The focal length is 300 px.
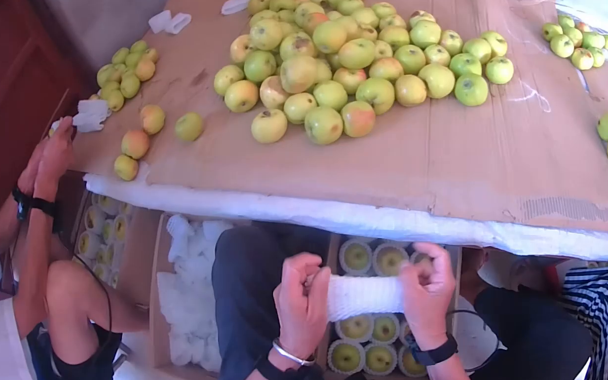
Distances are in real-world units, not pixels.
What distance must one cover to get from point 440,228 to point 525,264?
52.7 cm

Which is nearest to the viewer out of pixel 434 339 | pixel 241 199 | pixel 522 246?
pixel 434 339

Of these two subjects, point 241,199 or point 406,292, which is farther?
point 241,199

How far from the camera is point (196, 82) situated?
0.65m

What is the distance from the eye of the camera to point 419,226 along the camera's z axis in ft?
1.38

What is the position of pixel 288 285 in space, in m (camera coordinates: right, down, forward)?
(-0.019, 0.101, 0.317)

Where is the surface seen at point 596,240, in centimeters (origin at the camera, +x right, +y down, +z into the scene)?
(48.9, 8.2, 33.0)

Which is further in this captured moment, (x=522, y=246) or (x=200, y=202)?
(x=200, y=202)

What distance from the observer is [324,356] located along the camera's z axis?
587 mm

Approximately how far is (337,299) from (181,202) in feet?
1.10

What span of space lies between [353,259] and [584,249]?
0.48 m

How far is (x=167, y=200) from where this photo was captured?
1.749 feet

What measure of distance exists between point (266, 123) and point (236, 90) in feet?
0.34

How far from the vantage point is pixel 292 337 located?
0.32 metres

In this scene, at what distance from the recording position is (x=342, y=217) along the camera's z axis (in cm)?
45.1

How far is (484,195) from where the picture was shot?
0.41 meters

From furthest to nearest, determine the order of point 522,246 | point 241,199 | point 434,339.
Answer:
1. point 241,199
2. point 522,246
3. point 434,339

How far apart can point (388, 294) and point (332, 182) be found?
0.20m

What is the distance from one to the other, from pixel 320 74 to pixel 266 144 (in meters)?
0.15

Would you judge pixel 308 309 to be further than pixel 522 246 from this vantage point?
No

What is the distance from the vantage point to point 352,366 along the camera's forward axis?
22.33 inches

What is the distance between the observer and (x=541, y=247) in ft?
1.17

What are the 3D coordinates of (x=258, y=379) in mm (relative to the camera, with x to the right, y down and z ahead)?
(-70, 225, 317)
